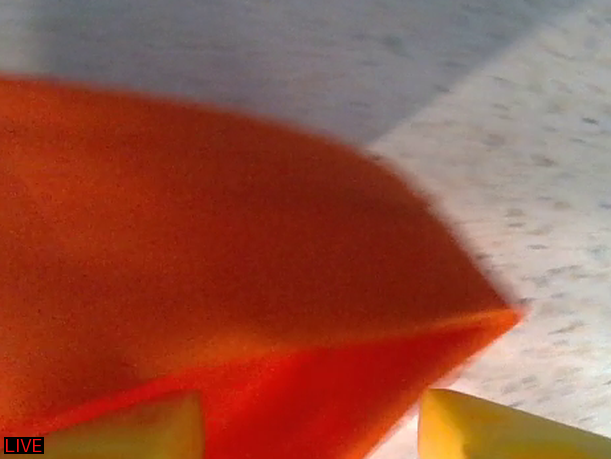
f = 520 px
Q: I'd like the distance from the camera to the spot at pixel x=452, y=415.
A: approx. 3.1 in
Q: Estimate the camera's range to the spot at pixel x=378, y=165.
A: approx. 6.0 in
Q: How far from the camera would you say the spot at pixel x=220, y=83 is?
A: approx. 6.9 in
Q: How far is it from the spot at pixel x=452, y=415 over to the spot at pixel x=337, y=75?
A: approx. 4.5 in
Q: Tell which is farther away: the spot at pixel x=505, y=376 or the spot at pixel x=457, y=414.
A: the spot at pixel x=505, y=376
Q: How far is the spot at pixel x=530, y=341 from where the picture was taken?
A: approx. 6.1 in
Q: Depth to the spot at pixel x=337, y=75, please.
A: approx. 6.4 in
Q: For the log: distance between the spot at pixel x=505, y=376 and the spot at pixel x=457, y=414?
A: approx. 3.5 in
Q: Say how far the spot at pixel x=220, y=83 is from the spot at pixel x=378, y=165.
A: approx. 2.5 in
